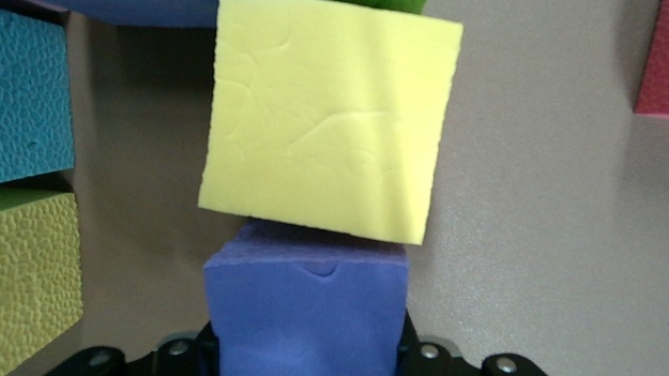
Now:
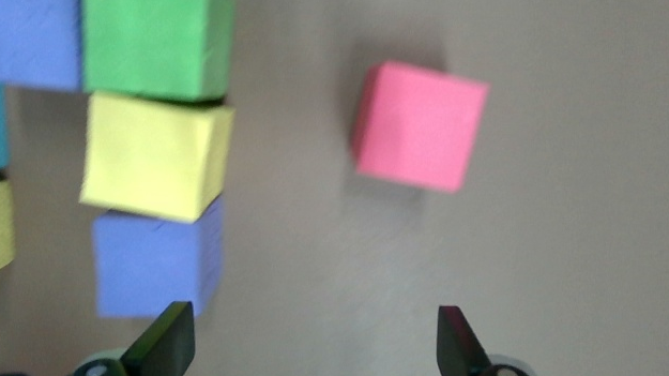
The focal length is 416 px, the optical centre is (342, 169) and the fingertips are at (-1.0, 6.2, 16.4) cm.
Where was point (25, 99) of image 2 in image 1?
[95, 51]
